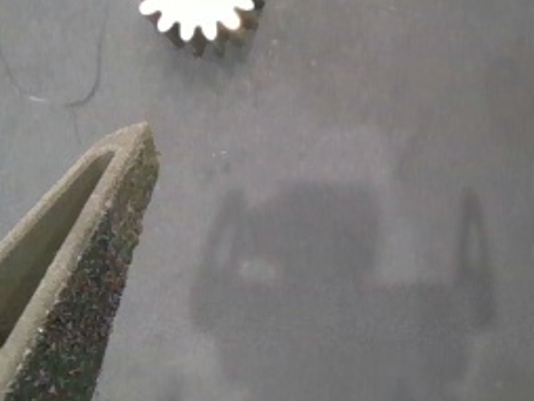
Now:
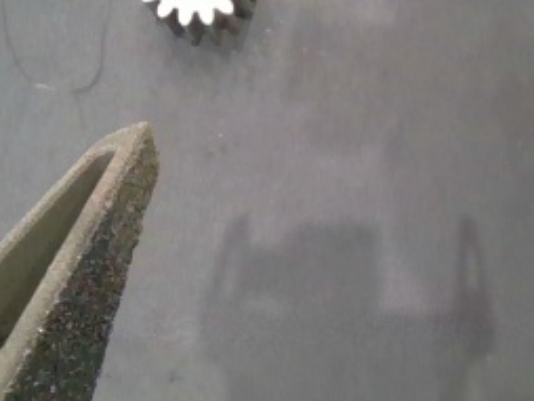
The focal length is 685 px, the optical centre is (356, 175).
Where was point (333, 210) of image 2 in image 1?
[341, 233]
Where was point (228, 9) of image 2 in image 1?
[232, 23]
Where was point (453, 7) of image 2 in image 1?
[469, 19]
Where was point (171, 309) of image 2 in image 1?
[172, 333]
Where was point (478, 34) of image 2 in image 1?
[495, 48]
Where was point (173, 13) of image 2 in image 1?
[174, 28]
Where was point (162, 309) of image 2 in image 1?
[163, 333]
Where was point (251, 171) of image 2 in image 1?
[255, 190]
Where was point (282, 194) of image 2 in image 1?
[288, 215]
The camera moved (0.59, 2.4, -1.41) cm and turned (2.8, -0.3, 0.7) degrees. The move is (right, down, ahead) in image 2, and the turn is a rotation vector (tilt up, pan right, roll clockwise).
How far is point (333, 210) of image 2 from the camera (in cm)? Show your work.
Match in image 1: (341, 233)
Lens distortion: small
Without the rotation = (341, 233) rotated by (-2.8, 0.3, -0.7) degrees = (345, 267)
Disparity in y = 267 - 210 = 57 px
Pixels from centre = 267 - 175 = 92 px
Depth = (focal length * move down - pixels from centre * move ahead) / disparity = (685 * 2.4 - 92 * (-1.41)) / 57 = (1644 - (-129.72)) / 57 = 1773.72 / 57 = 31.1 cm
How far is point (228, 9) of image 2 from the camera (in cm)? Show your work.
Match in image 1: (232, 23)
Lens distortion: small
Without the rotation = (232, 23) rotated by (-2.8, 0.3, -0.7) degrees = (235, 59)
Disparity in y = 59 - 9 = 50 px
Pixels from centre = 59 - 175 = -116 px
Depth = (focal length * move down - pixels from centre * move ahead) / disparity = (685 * 2.4 - (-116) * (-1.41)) / 50 = (1644 - 163.56) / 50 = 1480.44 / 50 = 29.6 cm
